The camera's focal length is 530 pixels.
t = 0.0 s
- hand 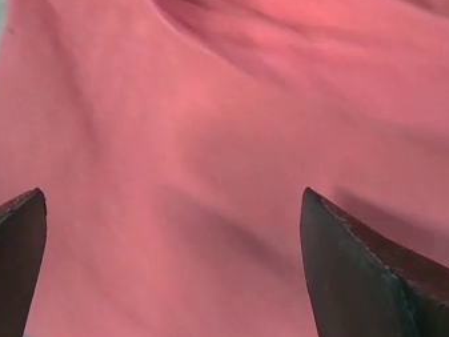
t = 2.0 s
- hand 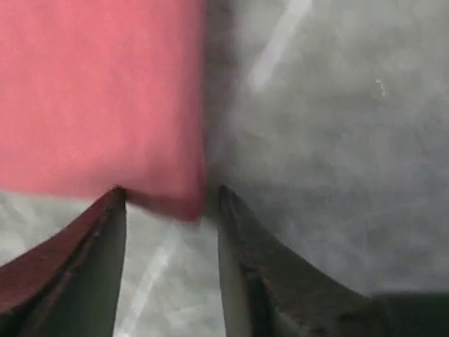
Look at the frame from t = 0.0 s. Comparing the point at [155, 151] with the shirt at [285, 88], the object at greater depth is the point at [155, 151].
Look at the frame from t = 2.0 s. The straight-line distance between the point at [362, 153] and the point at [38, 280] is 85 millimeters.
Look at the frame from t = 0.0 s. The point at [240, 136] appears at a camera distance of 191 millimeters.
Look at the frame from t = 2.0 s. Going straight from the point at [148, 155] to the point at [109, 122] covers 14 millimeters.
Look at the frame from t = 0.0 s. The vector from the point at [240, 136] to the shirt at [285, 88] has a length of 24 millimeters.
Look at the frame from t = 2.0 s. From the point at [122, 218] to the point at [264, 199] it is 40 millimeters.
